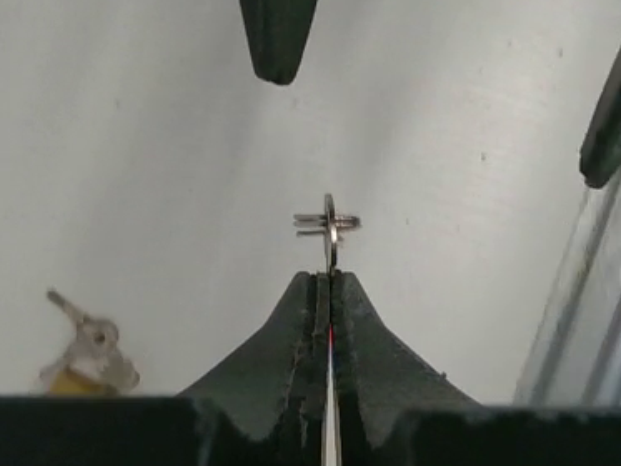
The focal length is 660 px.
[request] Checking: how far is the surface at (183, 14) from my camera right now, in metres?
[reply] Around 0.325 metres.
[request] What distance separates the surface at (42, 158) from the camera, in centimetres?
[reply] 33.0 centimetres.
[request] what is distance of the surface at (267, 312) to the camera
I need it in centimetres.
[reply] Depth: 34.9 centimetres.
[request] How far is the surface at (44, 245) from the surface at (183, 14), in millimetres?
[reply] Around 137 millimetres, point to point.
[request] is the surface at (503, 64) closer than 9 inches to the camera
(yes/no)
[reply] no
